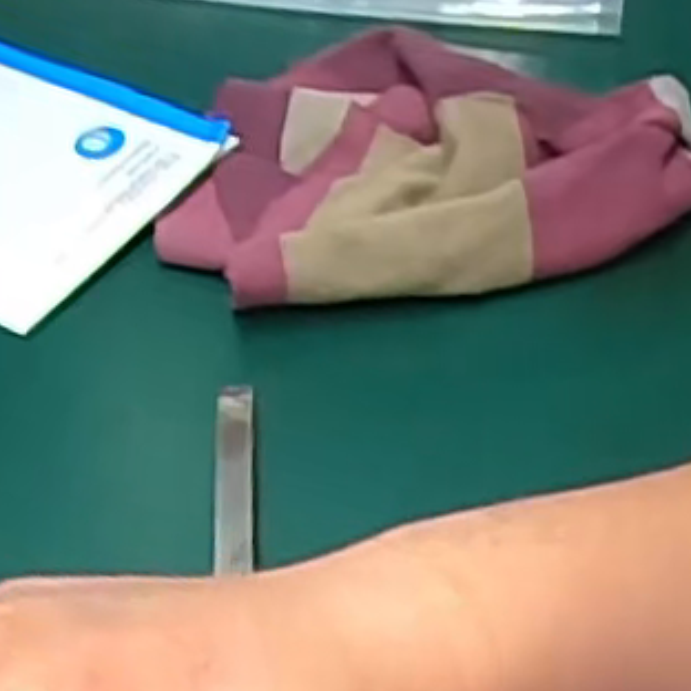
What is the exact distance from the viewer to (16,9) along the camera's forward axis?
1.957 ft

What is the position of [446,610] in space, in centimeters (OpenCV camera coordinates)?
(1.7, 4.5, 24.1)

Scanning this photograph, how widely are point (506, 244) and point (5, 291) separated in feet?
0.507

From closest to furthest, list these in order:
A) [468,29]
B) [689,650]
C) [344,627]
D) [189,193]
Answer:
[344,627], [689,650], [189,193], [468,29]

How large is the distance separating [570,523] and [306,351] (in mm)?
162

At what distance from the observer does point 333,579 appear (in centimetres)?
24.9

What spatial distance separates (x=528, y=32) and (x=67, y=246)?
201 mm

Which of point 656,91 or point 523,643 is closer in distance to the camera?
point 523,643

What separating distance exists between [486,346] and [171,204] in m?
0.116

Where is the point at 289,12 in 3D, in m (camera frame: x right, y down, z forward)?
(-0.022, -0.131, 0.562)

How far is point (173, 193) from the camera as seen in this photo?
0.470m

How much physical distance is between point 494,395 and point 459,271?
4.0 centimetres

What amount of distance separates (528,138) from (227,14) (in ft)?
0.584

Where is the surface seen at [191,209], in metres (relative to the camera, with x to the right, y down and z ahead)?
(-0.049, -0.044, 0.459)

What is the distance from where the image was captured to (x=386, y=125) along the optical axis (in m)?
0.473

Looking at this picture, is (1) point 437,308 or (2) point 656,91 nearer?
(1) point 437,308

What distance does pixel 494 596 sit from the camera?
0.246 m

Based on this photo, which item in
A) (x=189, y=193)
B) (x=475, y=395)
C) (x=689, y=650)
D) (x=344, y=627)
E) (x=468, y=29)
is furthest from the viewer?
(x=468, y=29)

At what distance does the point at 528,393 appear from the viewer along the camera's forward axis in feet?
1.371

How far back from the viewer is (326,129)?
0.483 metres

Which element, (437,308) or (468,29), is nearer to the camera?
(437,308)

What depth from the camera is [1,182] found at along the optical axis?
1.568ft

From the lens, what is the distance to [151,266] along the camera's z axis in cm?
44.6
